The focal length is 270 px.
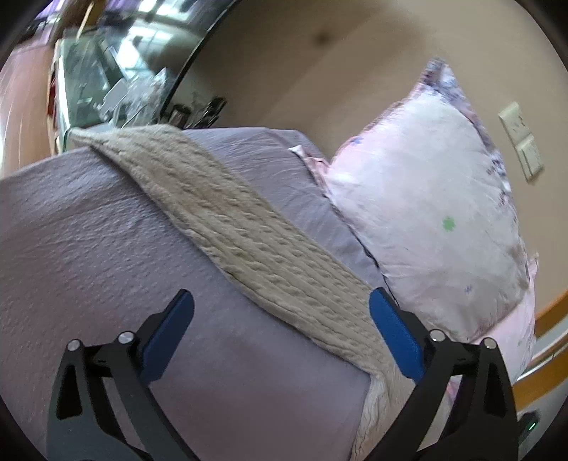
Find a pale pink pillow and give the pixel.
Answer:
[426, 220]

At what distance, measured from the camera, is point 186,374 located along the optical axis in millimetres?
118

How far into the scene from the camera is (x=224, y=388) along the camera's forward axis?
0.128 metres

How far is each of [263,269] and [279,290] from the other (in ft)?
0.079

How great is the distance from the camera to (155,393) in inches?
3.80

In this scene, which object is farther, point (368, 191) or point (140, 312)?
point (368, 191)

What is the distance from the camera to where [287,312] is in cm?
19.8

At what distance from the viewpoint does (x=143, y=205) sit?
160mm

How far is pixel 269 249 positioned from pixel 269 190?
3.82 inches

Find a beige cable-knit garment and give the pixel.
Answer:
(245,231)

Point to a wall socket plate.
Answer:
(522, 138)

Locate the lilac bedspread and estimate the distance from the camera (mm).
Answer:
(89, 241), 114 mm

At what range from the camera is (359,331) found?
0.848 ft

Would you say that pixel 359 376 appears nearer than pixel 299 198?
Yes

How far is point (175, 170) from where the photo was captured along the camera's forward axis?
0.200m

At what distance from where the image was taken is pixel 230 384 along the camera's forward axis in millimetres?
133

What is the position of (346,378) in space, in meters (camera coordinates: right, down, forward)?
(0.065, 0.149, 0.205)

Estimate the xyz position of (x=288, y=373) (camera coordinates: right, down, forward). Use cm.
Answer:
(0.3, 11.2, 16.8)

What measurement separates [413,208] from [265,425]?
342 mm

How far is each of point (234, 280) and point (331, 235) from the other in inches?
7.33

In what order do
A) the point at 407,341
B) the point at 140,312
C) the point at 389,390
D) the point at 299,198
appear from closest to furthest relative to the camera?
1. the point at 407,341
2. the point at 140,312
3. the point at 389,390
4. the point at 299,198
